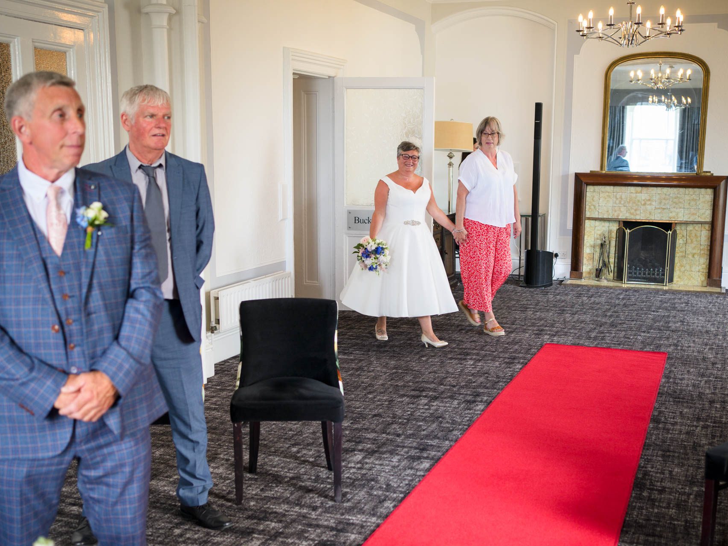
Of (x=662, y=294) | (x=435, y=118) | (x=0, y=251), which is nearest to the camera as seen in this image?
(x=0, y=251)

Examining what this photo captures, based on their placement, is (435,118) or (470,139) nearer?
(470,139)

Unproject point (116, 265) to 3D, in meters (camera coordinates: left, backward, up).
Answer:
(0.65, -1.95, 0.02)

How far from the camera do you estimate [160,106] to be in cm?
260

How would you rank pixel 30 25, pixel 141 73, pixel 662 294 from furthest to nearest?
pixel 662 294
pixel 141 73
pixel 30 25

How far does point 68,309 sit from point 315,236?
18.3 ft

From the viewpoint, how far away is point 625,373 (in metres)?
5.21

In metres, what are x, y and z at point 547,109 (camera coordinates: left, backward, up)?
(-2.29, -9.39, 2.04)

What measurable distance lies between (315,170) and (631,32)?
11.1ft

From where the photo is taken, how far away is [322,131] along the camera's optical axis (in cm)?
715

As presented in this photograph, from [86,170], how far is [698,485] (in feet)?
9.55

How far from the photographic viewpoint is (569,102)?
923cm

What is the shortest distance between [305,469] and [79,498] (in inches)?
40.1

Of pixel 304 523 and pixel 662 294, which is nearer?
pixel 304 523

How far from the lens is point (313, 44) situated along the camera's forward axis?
6687 millimetres

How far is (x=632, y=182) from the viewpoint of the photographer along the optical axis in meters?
8.98

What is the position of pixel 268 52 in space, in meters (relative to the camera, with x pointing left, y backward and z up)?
(0.77, -6.03, 1.78)

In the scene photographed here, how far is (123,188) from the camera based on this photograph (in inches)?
79.3

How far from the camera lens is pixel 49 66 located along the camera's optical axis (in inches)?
156

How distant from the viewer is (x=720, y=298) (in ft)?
26.7

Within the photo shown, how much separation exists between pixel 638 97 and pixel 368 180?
4.06 meters

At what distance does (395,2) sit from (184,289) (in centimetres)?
657

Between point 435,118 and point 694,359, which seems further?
point 435,118
